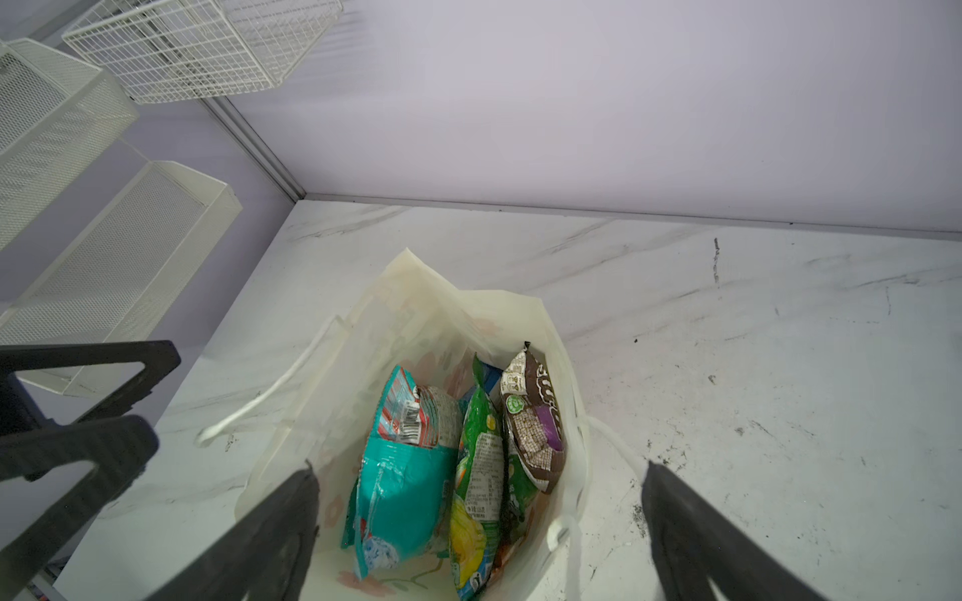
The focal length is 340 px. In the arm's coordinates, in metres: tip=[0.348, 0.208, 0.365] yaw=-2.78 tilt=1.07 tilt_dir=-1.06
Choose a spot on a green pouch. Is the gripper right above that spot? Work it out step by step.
Green pouch: pixel (482, 453)
Going straight down, the gripper lands at: (541, 510)
Offset right in the image ≈ -0.041 m
Offset up in the image ≈ 0.036 m
Image right, in the arm's axes = (cos(yaw), sin(yaw)) = (cos(-2.78), sin(-2.78)) = (-0.935, -0.354)
Image up, in the arm's axes = (-sin(yaw), cos(yaw)) = (0.354, -0.935)
Move = offset right · image right + offset up · image up = -0.041 · (-0.935, -0.354) + 0.036 · (0.354, -0.935) = (0.051, -0.019) m
Target = tip + move = (0.348, 0.208) + (0.051, -0.019) = (0.399, 0.189) m
Length of the move = √(0.051² + (-0.019)²) = 0.054 m
Lined up (within 0.02 m)? 0.054 ≥ 0.02, so no
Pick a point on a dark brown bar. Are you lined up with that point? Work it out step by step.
Dark brown bar: pixel (535, 421)
Going straight down, the gripper lands at: (541, 510)
Offset right in the image ≈ 0.004 m
Offset up in the image ≈ 0.055 m
Image right, in the arm's axes = (cos(yaw), sin(yaw)) = (cos(-2.78), sin(-2.78)) = (-0.935, -0.354)
Image up, in the arm's axes = (-sin(yaw), cos(yaw)) = (0.354, -0.935)
Move = offset right · image right + offset up · image up = 0.004 · (-0.935, -0.354) + 0.055 · (0.354, -0.935) = (0.016, -0.053) m
Target = tip + move = (0.348, 0.208) + (0.016, -0.053) = (0.364, 0.155) m
Length of the move = √(0.016² + (-0.053)²) = 0.055 m
Lined up (within 0.02 m)? 0.055 ≥ 0.02, so no
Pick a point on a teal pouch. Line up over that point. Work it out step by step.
Teal pouch: pixel (405, 469)
Going straight down, the gripper lands at: (541, 510)
Offset right in the image ≈ -0.090 m
Offset up in the image ≈ 0.023 m
Image right, in the arm's axes = (cos(yaw), sin(yaw)) = (cos(-2.78), sin(-2.78)) = (-0.935, -0.354)
Image up, in the arm's axes = (-sin(yaw), cos(yaw)) = (0.354, -0.935)
Move = offset right · image right + offset up · image up = -0.090 · (-0.935, -0.354) + 0.023 · (0.354, -0.935) = (0.092, 0.010) m
Target = tip + move = (0.348, 0.208) + (0.092, 0.010) = (0.440, 0.218) m
Length of the move = √(0.092² + 0.010²) = 0.093 m
Lined up already (within 0.02 m)? 0.093 ≥ 0.02, so no
